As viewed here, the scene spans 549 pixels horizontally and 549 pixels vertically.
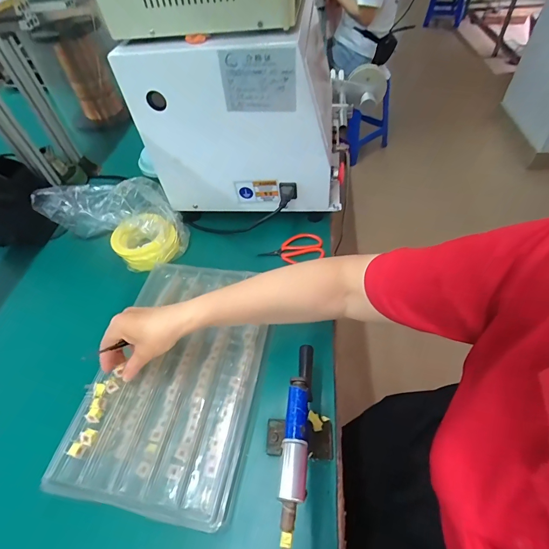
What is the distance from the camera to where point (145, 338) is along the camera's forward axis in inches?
15.33

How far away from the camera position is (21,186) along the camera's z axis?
59.5cm

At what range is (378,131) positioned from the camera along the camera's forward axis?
169.2 cm

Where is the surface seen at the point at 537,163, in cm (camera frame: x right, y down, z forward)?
(125.4, -53.0, 156.8)

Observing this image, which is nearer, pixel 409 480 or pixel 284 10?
pixel 284 10

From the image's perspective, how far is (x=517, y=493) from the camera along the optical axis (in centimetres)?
23.0

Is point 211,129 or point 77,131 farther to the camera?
point 77,131

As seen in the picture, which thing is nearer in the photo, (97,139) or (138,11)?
(138,11)

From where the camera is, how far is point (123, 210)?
1.939ft

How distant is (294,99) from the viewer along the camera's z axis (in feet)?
1.482

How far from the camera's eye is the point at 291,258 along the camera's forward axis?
58.1cm

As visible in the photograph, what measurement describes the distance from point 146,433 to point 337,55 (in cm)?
167.0

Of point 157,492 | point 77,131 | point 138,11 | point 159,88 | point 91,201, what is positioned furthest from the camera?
point 77,131

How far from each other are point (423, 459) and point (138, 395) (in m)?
0.418

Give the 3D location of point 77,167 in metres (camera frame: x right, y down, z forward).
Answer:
(-0.463, -0.251, 0.776)

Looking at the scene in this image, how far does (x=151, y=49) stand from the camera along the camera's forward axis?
43.0 centimetres

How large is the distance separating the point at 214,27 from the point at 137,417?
509mm

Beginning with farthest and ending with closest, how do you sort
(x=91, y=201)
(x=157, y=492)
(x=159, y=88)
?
(x=91, y=201) → (x=159, y=88) → (x=157, y=492)

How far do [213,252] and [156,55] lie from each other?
337 millimetres

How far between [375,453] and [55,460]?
44.1 cm

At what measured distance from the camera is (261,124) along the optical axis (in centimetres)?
49.0

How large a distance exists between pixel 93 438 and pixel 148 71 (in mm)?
470

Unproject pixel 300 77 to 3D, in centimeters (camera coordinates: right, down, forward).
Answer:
(3.4, -25.9, 43.2)
